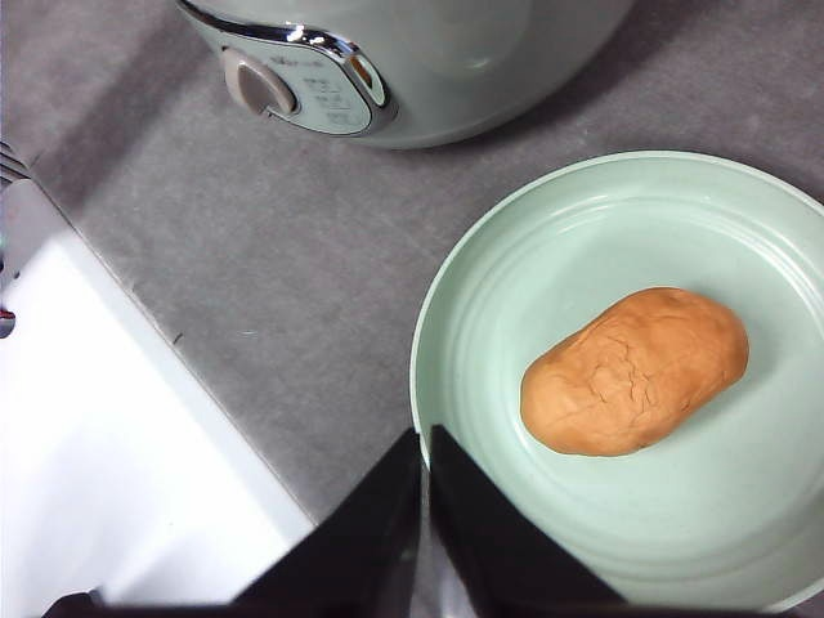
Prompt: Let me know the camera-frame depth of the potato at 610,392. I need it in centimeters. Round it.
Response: 22 cm

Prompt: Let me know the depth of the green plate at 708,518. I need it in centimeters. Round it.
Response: 24 cm

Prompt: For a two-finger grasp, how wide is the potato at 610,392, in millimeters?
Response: 50 mm

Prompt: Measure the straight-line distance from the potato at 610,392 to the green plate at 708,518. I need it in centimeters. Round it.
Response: 8 cm

